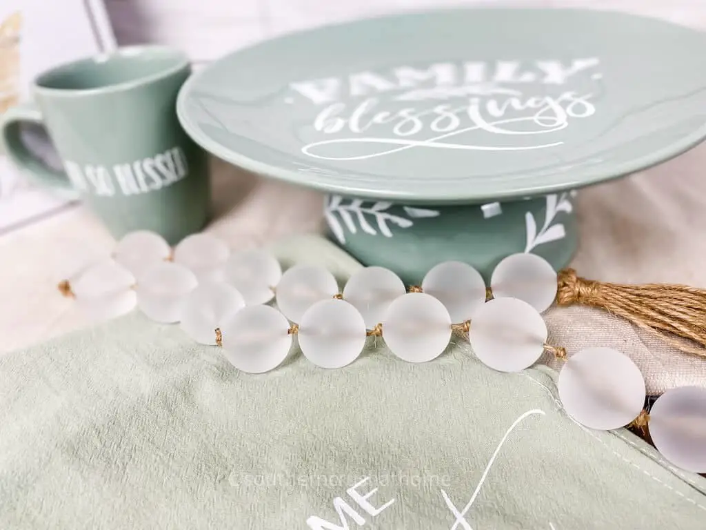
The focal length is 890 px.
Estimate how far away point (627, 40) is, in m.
0.342
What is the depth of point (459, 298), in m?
0.292
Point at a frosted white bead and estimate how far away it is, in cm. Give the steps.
Position in the image: (601, 388)
Edges: (562, 367), (642, 409)
Span in the image = sqrt((642 - 562)^2 + (409 - 367)^2) = 90 px
Real span: about 2.6 cm
Distance = focal length * real span / span in the image = 890 * 2.6 / 90 = 25.7 cm
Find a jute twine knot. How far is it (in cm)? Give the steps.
Position in the image: (576, 289)
Edges: (558, 284), (599, 295)
Span in the image = sqrt((599 - 558)^2 + (295 - 284)^2) = 42 px
Real span: about 1.4 cm
Distance = focal length * real span / span in the image = 890 * 1.4 / 42 = 29.7 cm
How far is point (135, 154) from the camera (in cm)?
33.8
